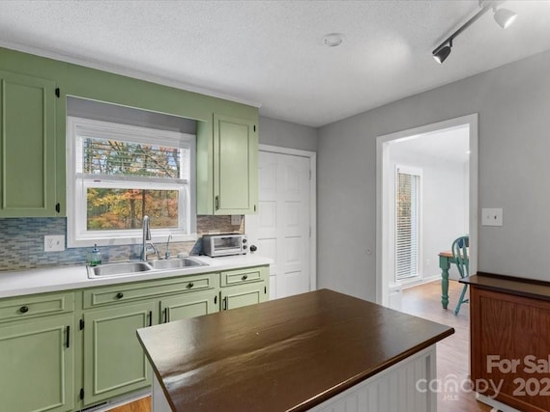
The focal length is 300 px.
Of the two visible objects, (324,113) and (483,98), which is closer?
(483,98)

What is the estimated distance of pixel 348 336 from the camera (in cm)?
125

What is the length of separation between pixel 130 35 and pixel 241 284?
79.4 inches

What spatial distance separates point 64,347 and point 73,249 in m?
0.80

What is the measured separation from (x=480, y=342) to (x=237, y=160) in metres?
2.50

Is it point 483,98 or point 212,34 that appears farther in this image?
point 483,98

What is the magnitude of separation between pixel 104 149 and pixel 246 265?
5.21 feet

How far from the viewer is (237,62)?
224 centimetres

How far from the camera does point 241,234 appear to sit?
126 inches

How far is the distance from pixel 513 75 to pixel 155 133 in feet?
9.74

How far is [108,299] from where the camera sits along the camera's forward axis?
6.80ft

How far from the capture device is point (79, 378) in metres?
1.99

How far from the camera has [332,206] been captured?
382 cm

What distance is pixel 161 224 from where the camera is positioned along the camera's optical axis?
2.91 meters

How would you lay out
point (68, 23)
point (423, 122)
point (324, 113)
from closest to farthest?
point (68, 23), point (423, 122), point (324, 113)

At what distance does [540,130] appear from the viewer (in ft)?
6.86

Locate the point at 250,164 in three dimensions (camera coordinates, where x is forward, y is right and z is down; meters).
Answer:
(3.08, -0.25, -0.42)

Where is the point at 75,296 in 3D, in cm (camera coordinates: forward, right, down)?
(197, -129, 59)

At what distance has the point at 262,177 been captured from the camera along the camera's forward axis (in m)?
3.57

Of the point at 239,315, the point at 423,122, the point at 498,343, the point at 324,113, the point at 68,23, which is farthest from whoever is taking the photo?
the point at 324,113

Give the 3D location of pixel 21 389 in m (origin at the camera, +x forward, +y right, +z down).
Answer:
(1.82, -1.52, 1.10)

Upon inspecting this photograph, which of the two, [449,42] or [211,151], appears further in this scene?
[211,151]

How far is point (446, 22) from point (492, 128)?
1.03 metres
